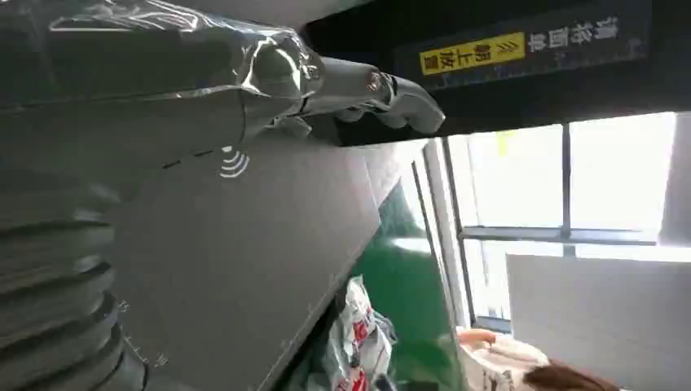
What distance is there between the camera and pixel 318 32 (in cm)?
37.6

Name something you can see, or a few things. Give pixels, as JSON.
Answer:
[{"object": "parcel", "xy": [354, 342]}]

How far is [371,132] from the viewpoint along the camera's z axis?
1.342ft

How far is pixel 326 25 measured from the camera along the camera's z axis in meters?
0.367
